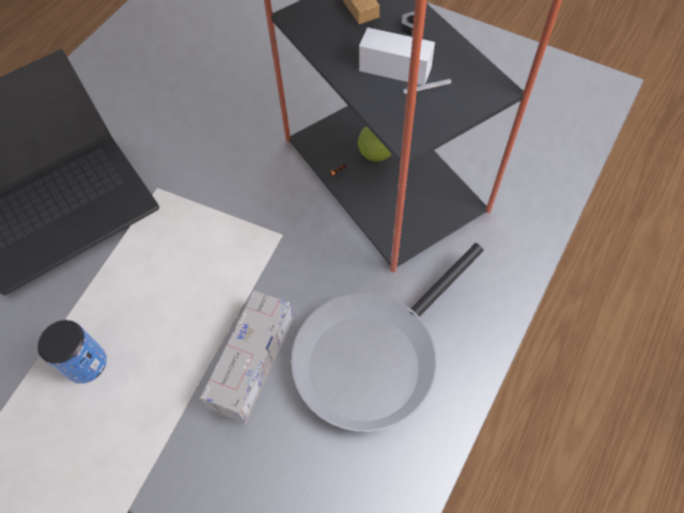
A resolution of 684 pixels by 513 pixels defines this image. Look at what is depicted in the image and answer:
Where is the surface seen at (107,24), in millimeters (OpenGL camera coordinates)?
(-560, 555, -1506)

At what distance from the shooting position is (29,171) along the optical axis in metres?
1.264

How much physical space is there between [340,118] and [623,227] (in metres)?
1.151

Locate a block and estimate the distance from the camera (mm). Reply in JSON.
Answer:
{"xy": [392, 56], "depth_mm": 927}

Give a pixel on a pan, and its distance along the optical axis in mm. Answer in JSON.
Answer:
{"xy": [370, 356], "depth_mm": 1082}

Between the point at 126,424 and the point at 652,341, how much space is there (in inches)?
58.43

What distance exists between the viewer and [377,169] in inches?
49.87

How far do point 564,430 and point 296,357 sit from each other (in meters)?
0.998

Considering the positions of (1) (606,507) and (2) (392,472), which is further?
(1) (606,507)

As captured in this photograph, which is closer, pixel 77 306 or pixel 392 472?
pixel 392 472

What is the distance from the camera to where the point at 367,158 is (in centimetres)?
128.0

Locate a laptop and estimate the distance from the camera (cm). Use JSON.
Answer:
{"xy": [58, 173], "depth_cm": 127.5}

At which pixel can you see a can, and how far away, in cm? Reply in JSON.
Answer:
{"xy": [72, 352], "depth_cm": 98.5}

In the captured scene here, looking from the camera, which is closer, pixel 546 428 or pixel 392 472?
pixel 392 472

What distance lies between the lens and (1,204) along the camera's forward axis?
4.074 ft

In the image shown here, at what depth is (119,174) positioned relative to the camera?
1.272 metres

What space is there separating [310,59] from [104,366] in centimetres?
61.8

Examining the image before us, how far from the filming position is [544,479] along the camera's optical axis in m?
1.652

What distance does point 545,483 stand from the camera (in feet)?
5.403

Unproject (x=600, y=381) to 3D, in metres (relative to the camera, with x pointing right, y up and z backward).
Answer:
(0.727, -0.351, -1.776)

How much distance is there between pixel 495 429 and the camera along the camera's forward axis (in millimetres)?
1718
